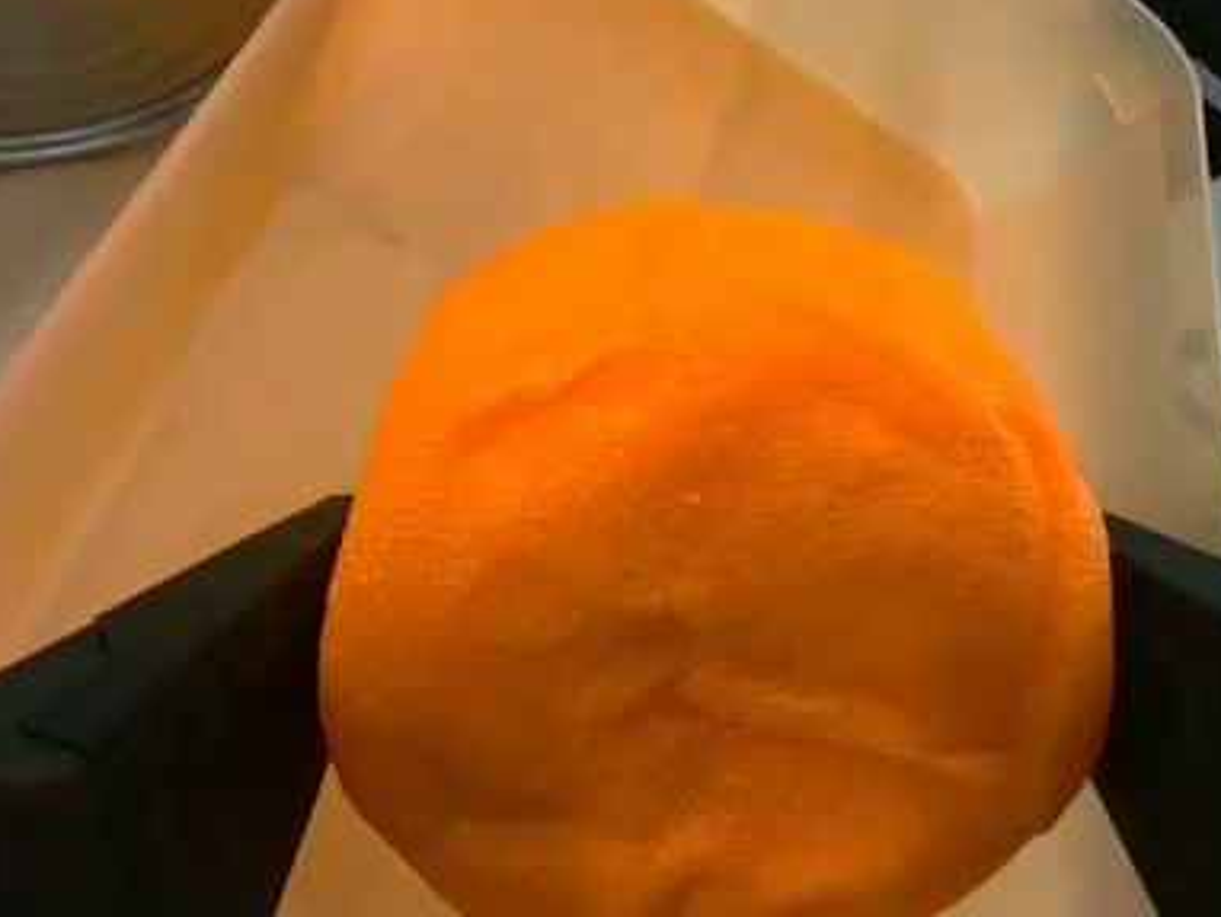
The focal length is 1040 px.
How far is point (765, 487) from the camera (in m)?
0.077
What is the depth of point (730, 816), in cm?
7.8
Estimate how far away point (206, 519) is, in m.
0.163
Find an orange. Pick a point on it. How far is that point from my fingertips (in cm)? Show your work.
Where the fingertips would meet: at (702, 532), depth: about 11.0 cm
Orange: at (711, 570), depth: about 7.7 cm
Forward = object depth - fingertip depth = 7.7 - 11.0 = -3.3 cm
Right of the fingertips: about -0.2 cm
Down from the fingertips: about -0.3 cm
Total distance = sqrt(forward^2 + right^2 + down^2) = sqrt((-3.3)^2 + (-0.2)^2 + (-0.3)^2) = 3.3 cm
